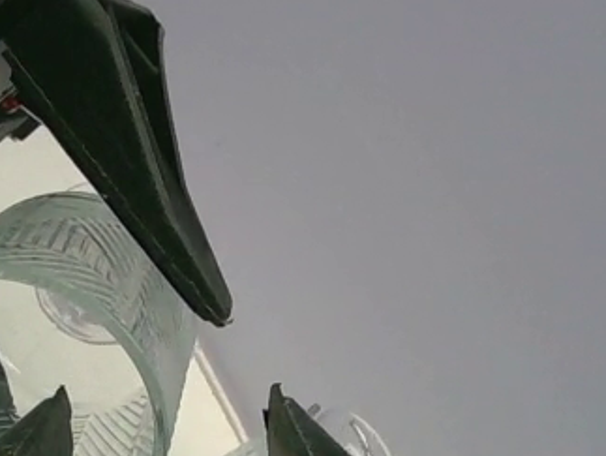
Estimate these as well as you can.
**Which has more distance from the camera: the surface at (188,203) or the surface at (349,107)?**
The surface at (349,107), I'd say.

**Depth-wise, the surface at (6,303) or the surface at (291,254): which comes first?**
It's the surface at (6,303).

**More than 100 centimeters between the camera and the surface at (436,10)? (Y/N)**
N

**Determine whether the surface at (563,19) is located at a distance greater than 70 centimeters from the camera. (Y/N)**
N

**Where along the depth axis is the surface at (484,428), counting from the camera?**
Around 54.2 centimeters.

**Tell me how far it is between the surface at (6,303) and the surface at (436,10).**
~43.4 centimeters

